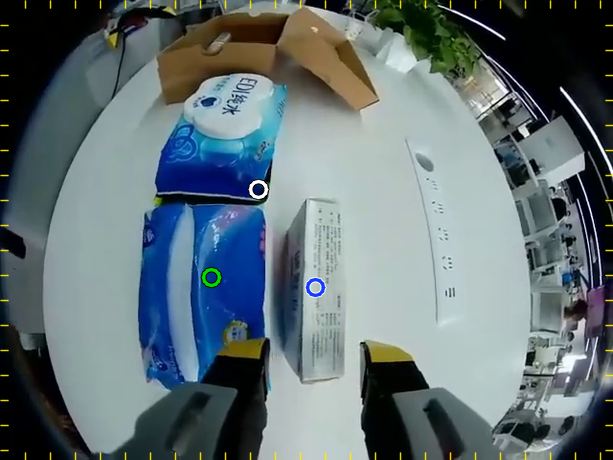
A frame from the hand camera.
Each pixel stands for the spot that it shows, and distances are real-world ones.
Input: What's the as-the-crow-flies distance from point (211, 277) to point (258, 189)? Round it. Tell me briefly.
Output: The straight-line distance between point (211, 277) and point (258, 189) is 9 cm.
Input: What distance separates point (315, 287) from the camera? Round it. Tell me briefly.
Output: Judging by eye, point (315, 287) is 12 cm from the camera.
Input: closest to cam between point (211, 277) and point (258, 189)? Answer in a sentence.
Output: Between point (211, 277) and point (258, 189), the one that comes first in depth is point (211, 277).
